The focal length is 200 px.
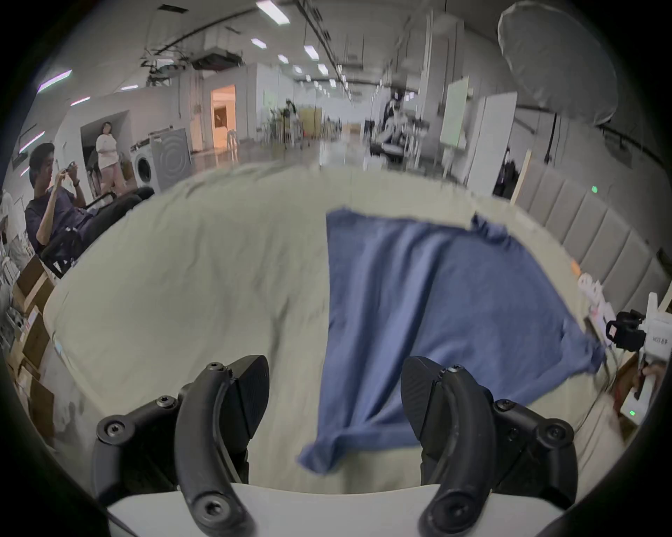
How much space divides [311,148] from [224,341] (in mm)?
5501

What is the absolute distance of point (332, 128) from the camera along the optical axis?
557.3 centimetres

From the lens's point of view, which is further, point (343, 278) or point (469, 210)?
point (469, 210)

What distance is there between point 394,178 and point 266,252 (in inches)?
26.98

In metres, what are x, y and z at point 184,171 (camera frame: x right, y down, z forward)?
(-1.869, -1.209, 1.798)

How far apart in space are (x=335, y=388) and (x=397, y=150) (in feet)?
14.078

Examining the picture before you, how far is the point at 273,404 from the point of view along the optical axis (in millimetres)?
154

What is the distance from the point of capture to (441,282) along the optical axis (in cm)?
29.6

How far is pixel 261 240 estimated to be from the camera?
344mm

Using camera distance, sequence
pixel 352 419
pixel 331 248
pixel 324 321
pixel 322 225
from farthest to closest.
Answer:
pixel 322 225 → pixel 331 248 → pixel 324 321 → pixel 352 419

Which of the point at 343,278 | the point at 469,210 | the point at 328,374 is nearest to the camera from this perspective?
the point at 328,374

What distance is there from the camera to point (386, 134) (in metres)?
3.338

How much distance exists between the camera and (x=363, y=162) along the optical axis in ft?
11.453

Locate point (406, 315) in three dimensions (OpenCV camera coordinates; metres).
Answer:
(0.091, 0.060, 0.245)

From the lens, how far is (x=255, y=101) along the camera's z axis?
4.479 meters

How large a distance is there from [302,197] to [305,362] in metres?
0.439

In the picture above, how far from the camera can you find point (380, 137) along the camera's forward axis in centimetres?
343.9

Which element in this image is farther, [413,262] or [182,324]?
[413,262]

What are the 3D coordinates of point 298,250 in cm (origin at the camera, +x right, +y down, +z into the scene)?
(-6.4, -3.1, 32.9)

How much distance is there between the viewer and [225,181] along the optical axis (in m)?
0.636

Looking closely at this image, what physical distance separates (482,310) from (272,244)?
36.8 centimetres

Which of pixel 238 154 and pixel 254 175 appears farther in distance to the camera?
pixel 238 154

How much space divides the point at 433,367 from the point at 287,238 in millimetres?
320
